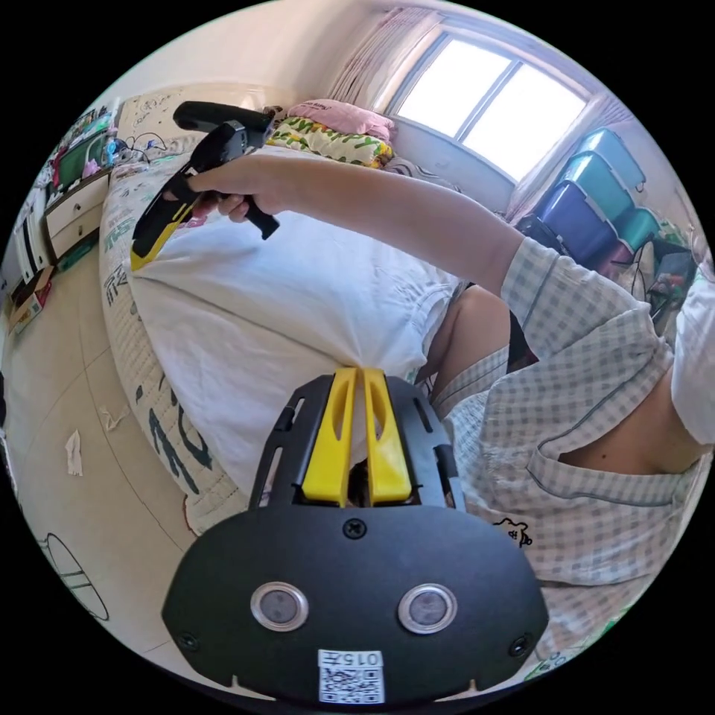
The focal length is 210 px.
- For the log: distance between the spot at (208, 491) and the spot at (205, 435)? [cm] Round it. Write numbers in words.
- five centimetres
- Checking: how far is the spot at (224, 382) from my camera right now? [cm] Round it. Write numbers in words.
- fourteen centimetres
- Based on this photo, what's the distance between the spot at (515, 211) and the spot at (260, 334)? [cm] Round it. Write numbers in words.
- one hundred eighty-five centimetres
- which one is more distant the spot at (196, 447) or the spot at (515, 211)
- the spot at (515, 211)
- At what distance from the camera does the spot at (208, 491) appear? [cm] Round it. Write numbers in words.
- twelve centimetres
